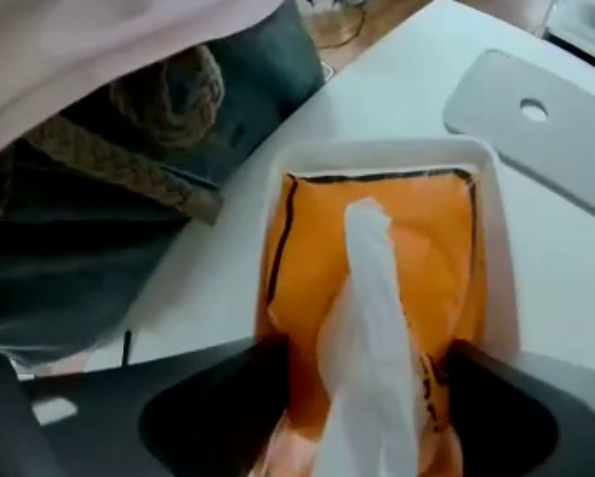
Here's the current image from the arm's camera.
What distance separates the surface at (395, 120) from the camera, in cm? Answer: 18.4 cm
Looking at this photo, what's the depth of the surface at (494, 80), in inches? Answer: 6.3 in
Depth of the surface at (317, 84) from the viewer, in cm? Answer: 22.6 cm
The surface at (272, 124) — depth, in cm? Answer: 22.1 cm
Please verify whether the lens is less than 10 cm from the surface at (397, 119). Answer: No
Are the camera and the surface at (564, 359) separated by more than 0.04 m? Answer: Yes
